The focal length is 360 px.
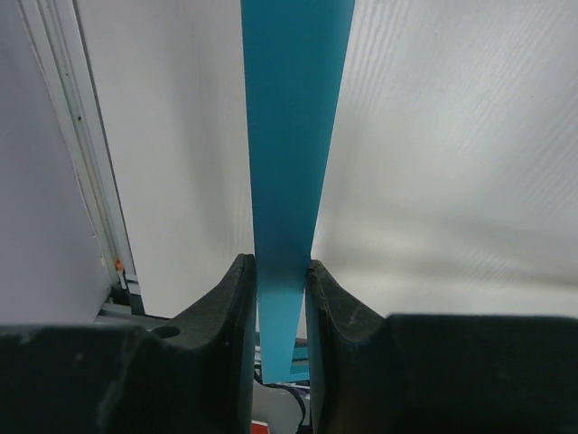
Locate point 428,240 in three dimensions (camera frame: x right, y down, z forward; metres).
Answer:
(0.112, 0.017, 0.286)

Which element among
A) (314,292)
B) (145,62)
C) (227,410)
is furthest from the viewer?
(145,62)

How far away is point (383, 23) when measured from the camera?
0.571ft

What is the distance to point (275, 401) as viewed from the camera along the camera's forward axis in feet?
1.965

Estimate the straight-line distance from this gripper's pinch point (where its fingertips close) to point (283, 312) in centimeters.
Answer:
2.1

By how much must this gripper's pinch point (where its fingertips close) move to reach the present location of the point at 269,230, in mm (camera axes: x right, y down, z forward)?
(-3, -15, -36)

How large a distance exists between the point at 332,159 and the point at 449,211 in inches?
3.90

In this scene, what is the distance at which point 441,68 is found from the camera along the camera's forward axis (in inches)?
7.37

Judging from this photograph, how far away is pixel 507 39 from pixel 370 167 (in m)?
0.100

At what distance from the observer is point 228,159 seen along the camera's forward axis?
242 millimetres

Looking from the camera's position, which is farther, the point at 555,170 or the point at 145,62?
the point at 555,170

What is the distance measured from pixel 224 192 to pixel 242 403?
0.607 feet

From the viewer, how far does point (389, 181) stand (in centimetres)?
24.5

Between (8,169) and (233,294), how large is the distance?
0.754 feet

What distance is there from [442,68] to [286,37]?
0.494ft

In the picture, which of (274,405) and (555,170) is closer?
(555,170)

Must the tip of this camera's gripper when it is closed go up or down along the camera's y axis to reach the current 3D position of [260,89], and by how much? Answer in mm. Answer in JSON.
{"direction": "up", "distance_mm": 46}

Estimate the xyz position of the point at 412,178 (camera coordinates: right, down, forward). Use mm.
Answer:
(84, -28, 242)

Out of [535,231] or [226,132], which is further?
[535,231]

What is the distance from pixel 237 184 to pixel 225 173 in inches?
0.51

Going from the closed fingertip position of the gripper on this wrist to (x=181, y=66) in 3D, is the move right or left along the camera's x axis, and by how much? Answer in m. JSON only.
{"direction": "left", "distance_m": 0.058}

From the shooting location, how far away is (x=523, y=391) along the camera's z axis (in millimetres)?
31

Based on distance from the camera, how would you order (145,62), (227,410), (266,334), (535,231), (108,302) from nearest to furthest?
(227,410), (266,334), (145,62), (535,231), (108,302)

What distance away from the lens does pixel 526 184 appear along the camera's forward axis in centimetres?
23.9

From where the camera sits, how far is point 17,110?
234 mm

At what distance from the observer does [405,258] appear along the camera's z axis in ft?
1.000

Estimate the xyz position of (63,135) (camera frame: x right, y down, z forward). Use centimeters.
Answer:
(-18.4, -6.8, 28.6)
